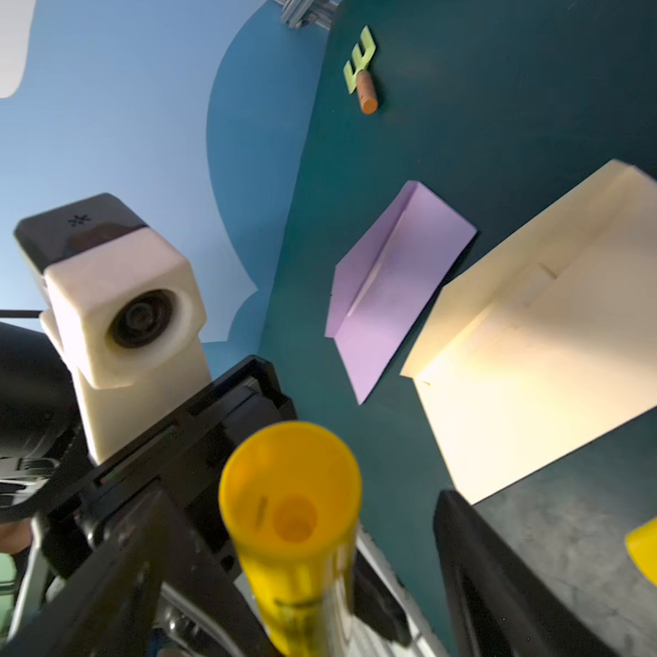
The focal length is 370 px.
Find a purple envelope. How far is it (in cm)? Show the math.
Location: (391, 272)
Opposite edges: (338, 351), (439, 199)
Size in the image = √((439 - 338)² + (351 - 199)²) = 182 px
Real size ≈ 21.2 cm
Depth = focal length · real size / size in the image = 370 · 21.2 / 182 = 43.1 cm
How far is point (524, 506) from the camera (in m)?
0.25
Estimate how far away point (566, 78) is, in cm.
27.5
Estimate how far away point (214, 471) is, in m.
0.14
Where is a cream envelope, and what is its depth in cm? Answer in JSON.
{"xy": [621, 299], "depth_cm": 21.8}
